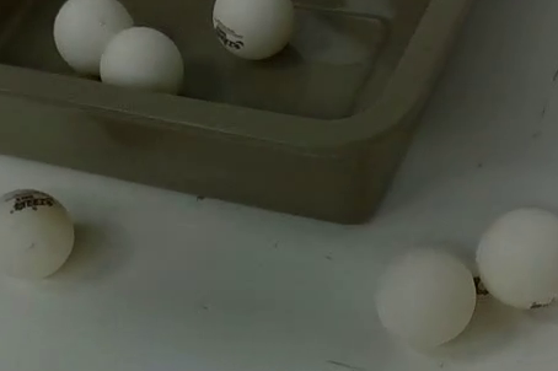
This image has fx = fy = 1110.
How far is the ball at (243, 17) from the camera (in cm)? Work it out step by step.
Actual size: about 3.9 cm
Edge pixels: (213, 17), (294, 17)
Size in the image = 294 - 213 = 81 px
Depth = focal length * actual size / size in the image = 1110 * 3.9 / 81 = 53.4 cm
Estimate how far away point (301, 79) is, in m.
0.55
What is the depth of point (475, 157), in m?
0.51
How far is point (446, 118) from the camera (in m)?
0.53
